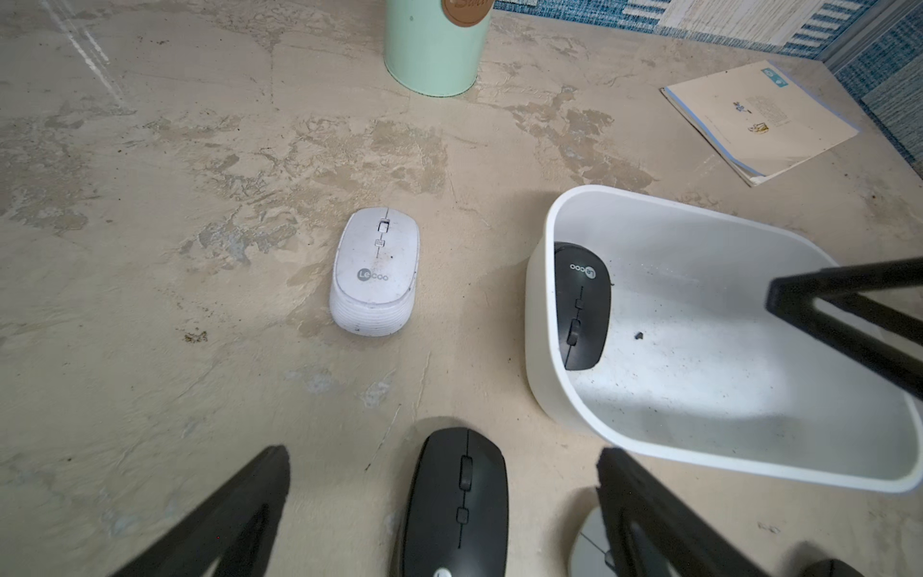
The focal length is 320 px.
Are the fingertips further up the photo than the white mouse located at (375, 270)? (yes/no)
no
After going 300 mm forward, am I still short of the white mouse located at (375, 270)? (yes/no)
no
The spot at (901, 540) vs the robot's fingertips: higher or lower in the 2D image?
lower
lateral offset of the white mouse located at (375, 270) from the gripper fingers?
left by 4.7 cm
